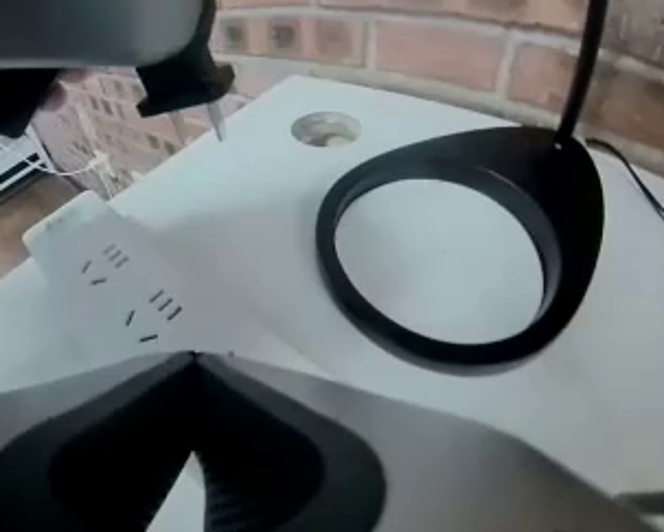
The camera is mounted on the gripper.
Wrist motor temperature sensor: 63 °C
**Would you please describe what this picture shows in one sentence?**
A gripper is seen above a white tabletop holding a black ring-shaped base with a thin upright rod and a white power strip, with a brick wall behind.

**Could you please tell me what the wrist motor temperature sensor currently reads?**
63 °C

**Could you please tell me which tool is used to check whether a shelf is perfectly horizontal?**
A spirit level

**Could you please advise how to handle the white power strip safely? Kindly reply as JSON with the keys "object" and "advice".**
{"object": "white power strip", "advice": "Grip it by its plastic sides, keep metal tips out of the socket slots, and keep it dry."}

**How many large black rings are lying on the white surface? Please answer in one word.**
One

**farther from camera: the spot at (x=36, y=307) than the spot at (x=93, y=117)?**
no

